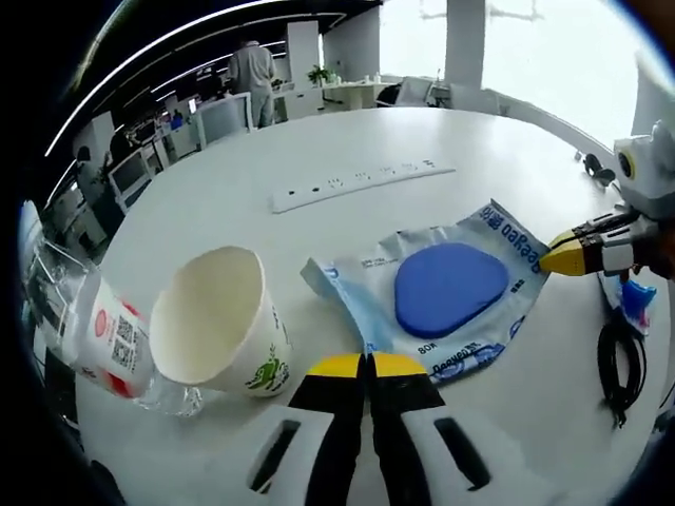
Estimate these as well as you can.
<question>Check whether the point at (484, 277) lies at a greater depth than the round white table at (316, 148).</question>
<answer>No.</answer>
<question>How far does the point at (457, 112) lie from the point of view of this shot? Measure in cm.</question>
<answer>80.6 cm.</answer>
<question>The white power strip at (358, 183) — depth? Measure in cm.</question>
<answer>29.8 cm.</answer>
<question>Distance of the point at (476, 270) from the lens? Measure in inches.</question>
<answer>6.7 in.</answer>
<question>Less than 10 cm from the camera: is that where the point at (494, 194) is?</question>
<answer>No.</answer>
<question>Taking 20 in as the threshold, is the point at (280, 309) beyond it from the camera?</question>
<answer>No.</answer>
